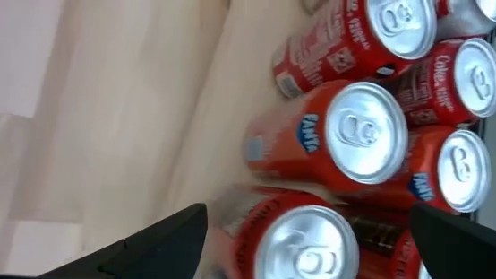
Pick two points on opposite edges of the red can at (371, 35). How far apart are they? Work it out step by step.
Actual size ~ 12.9 cm
Opposite edges: (273, 57), (436, 21)
Apparent size = sqrt((436 - 273)**2 + (57 - 21)**2) = 167 px
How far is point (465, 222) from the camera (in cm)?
8.4
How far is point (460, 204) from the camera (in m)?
0.188
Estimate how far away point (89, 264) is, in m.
0.062
